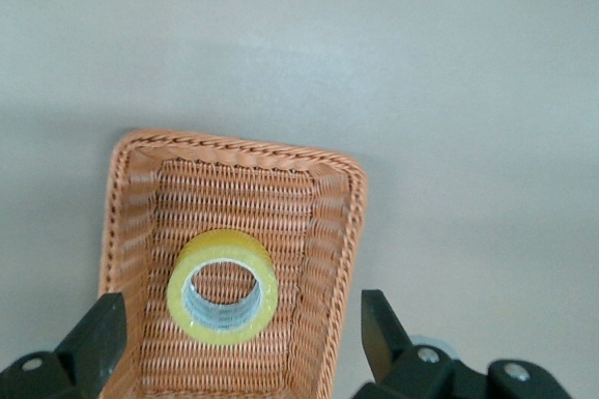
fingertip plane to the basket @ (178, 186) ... 26.8 cm.
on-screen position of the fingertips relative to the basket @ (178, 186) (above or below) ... Below.
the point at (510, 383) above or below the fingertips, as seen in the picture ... Below.
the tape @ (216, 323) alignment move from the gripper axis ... Left 4.3 cm, down 15.0 cm.
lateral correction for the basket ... Left 8.4 cm.
